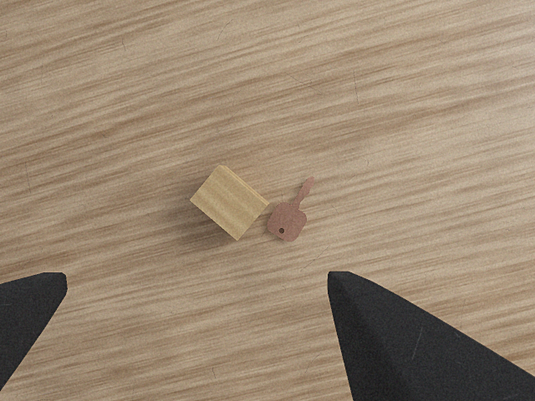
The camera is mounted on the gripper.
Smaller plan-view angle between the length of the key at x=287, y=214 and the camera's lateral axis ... 59 deg
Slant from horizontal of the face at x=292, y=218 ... 0 deg
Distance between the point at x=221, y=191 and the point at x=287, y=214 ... 0.055 m
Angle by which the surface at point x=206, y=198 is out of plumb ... 90 deg
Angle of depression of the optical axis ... 85 deg
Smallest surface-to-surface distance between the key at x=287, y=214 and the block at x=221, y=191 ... 0.006 m
